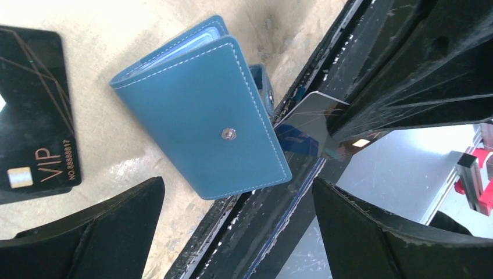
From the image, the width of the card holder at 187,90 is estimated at 81 mm.
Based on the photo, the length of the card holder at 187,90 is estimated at 113 mm.
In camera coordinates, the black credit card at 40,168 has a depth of 136 mm.
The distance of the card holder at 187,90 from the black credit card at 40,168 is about 93 mm.
